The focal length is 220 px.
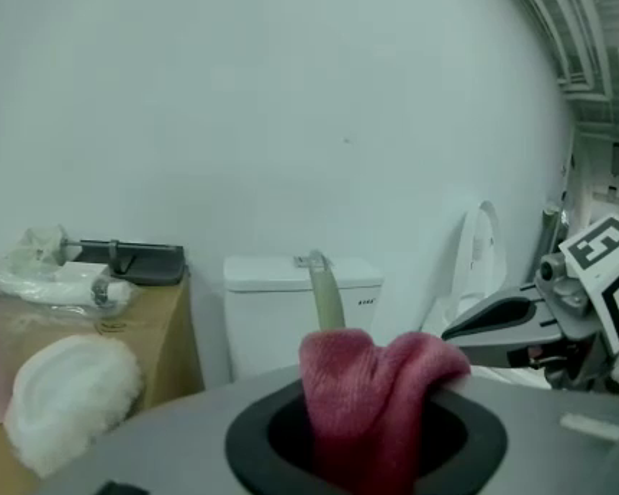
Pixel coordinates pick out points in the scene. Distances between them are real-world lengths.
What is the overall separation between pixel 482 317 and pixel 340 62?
0.713 m

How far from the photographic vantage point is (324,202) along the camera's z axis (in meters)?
0.632

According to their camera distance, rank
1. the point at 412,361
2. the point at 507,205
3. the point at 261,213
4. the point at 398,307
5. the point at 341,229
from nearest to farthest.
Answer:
the point at 412,361
the point at 261,213
the point at 341,229
the point at 398,307
the point at 507,205

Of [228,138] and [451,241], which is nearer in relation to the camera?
[228,138]

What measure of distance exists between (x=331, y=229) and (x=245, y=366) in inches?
17.27

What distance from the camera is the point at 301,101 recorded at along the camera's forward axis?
52.9cm

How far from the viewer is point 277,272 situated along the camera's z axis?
43.8 centimetres

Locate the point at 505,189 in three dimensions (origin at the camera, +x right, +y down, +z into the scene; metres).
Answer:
(1.148, -0.361, 0.943)

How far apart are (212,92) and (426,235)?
866 millimetres

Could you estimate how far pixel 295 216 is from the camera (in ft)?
2.029

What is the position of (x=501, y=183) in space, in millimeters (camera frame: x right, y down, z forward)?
(1076, -380, 912)

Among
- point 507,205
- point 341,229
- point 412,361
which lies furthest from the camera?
point 507,205

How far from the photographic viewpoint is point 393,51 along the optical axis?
542 mm

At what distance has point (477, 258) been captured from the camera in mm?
863

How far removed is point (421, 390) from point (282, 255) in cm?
58.8

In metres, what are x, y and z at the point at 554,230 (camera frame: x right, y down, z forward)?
(2.167, -0.162, 1.192)

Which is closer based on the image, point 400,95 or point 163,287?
point 163,287

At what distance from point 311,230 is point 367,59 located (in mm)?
569

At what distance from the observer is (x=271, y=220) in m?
0.600

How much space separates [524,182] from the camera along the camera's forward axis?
1.016m

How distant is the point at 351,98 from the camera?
563 millimetres

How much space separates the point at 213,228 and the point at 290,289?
0.923 ft

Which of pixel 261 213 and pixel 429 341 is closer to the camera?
pixel 429 341
